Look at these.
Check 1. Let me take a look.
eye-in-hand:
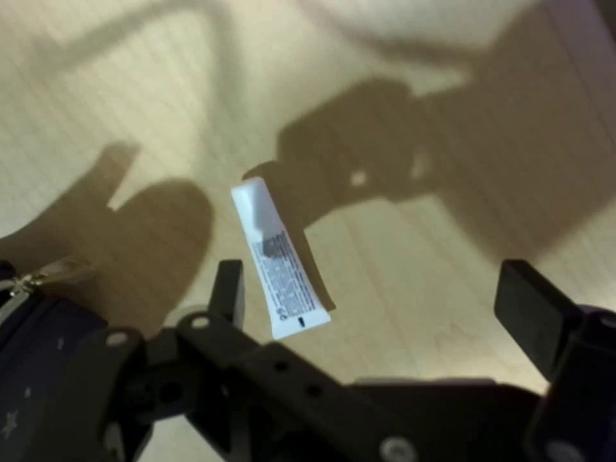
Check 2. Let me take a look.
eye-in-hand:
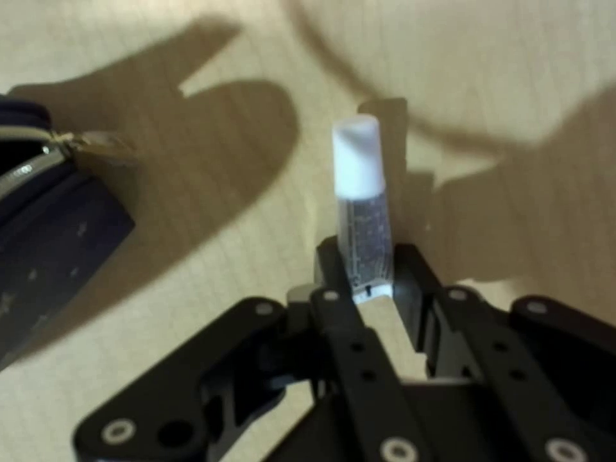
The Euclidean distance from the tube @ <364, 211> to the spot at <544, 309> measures 6 cm.
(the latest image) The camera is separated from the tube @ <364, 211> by 15 cm.
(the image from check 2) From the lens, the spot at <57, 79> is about 15 cm away.
